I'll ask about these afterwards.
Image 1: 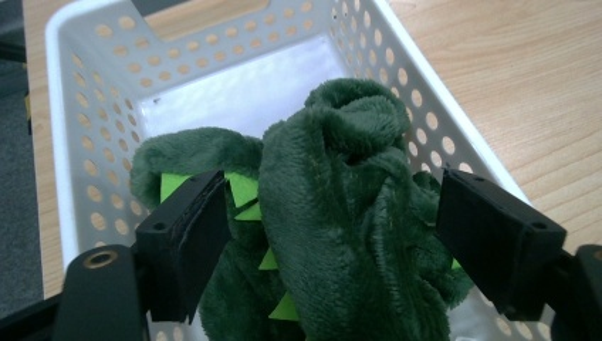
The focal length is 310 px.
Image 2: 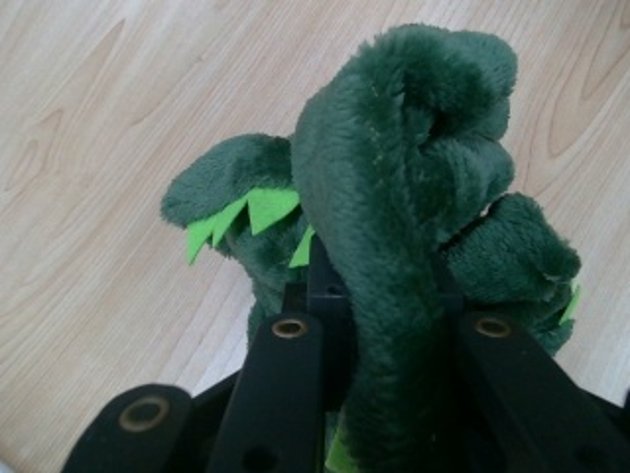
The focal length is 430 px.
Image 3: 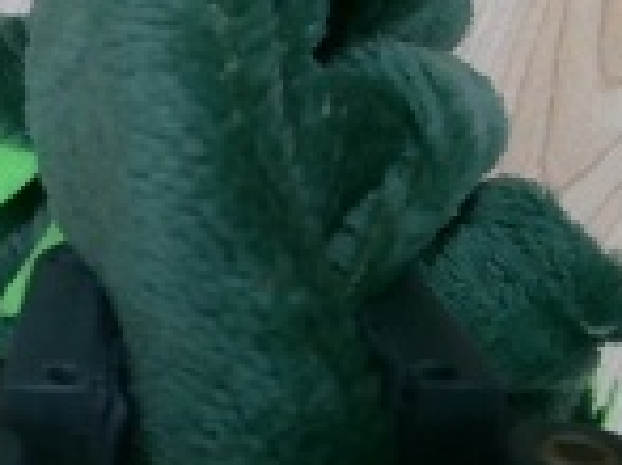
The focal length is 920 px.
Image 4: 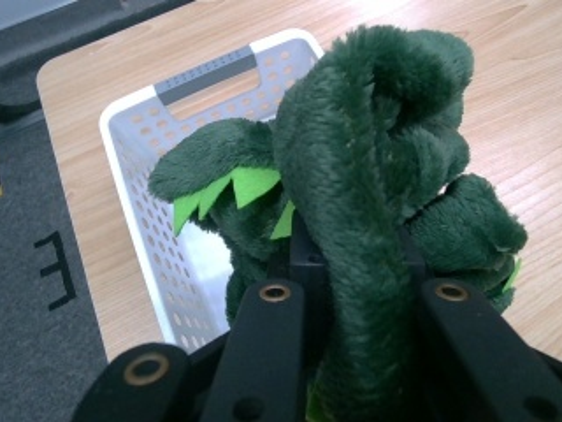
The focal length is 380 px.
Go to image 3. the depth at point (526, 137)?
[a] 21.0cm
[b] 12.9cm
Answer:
a
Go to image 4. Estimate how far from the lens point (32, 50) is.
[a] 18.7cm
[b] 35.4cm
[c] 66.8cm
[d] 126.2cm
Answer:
d
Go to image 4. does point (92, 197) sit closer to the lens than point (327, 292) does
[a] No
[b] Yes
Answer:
a
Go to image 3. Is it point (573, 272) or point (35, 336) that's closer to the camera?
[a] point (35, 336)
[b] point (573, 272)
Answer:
a
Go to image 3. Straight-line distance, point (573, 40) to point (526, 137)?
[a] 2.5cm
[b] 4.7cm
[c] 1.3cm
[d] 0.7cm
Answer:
a
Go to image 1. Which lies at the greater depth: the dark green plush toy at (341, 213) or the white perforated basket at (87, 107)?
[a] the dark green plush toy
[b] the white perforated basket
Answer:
b
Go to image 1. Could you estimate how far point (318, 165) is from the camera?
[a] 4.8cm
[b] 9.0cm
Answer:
b
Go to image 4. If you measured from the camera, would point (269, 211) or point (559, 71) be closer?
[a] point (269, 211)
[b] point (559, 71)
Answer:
a
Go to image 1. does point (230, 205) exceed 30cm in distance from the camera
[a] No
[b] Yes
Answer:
a
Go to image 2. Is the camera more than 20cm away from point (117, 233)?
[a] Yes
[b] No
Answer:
a
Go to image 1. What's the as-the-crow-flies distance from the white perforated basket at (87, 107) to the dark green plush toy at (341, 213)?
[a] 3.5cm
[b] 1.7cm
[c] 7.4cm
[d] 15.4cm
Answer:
d
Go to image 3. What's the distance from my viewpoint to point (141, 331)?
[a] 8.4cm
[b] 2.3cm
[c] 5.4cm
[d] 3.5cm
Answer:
a
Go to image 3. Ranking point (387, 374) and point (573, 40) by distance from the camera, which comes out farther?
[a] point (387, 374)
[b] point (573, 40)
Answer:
b
